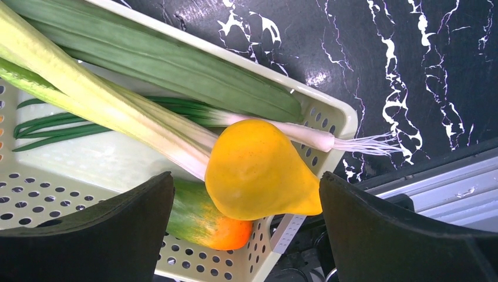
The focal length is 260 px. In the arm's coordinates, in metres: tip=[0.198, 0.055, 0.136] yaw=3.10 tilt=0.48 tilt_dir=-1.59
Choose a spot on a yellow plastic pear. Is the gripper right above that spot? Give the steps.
Yellow plastic pear: at (255, 170)
Where the gripper would land: (246, 174)
Offset right in the image ≈ 0.005 m
Offset up in the image ≈ 0.001 m
Image right, in the arm's axes = (cos(yaw), sin(yaw)) = (cos(3.10), sin(3.10)) = (-0.999, 0.042)
Image up, in the arm's axes = (-sin(yaw), cos(yaw)) = (-0.042, -0.999)
Move = offset right × image right + offset up × image up = 0.005 × (-0.999, 0.042) + 0.001 × (-0.042, -0.999) = (-0.005, -0.001) m
Goal = tip + move = (0.198, 0.055) + (-0.005, -0.001) = (0.193, 0.054) m
Length of the move = √((-0.005)² + (-0.001)²) = 0.005 m
Lined up (within 0.02 m)? 0.005 < 0.02, so yes
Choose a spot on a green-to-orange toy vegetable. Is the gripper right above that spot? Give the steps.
Green-to-orange toy vegetable: at (202, 221)
Where the gripper would land: (246, 174)
Offset right in the image ≈ -0.043 m
Offset up in the image ≈ -0.090 m
Image right, in the arm's axes = (cos(yaw), sin(yaw)) = (cos(3.10), sin(3.10)) = (-0.999, 0.042)
Image up, in the arm's axes = (-sin(yaw), cos(yaw)) = (-0.042, -0.999)
Move = offset right × image right + offset up × image up = -0.043 × (-0.999, 0.042) + (-0.090) × (-0.042, -0.999) = (0.047, 0.088) m
Goal = tip + move = (0.198, 0.055) + (0.047, 0.088) = (0.245, 0.143) m
Length of the move = √(0.047² + 0.088²) = 0.100 m
Lined up (within 0.02 m)? 0.100 ≥ 0.02, so no
